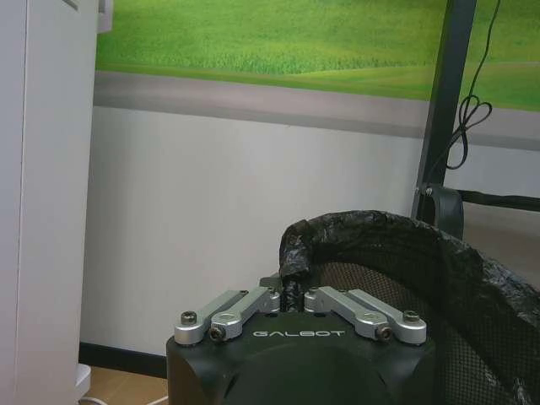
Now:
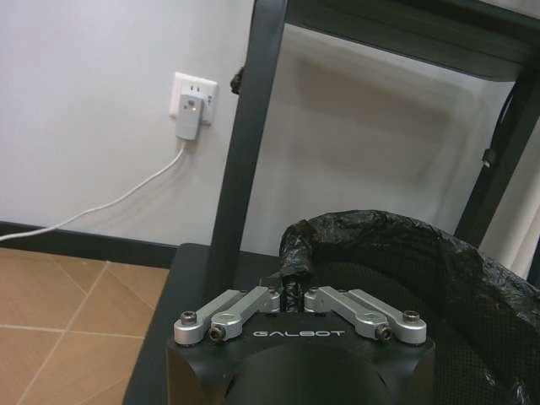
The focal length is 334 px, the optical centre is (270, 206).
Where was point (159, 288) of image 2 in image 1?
out of view
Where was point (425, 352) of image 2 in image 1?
on the gripper
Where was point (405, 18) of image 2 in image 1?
out of view
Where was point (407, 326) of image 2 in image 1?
moved
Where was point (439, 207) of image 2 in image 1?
out of view
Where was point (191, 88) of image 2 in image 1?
hidden
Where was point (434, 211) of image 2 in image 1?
out of view
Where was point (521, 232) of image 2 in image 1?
out of view
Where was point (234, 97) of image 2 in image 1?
hidden
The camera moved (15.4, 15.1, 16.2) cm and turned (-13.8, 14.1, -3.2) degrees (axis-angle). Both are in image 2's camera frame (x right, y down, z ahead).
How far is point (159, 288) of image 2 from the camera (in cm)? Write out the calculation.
In image 1: out of view, so can't triangulate
Depth ≈ 71.1 cm
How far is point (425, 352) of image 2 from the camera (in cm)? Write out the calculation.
In image 1: it moves with the camera, so can't triangulate
Depth ≈ 13.4 cm
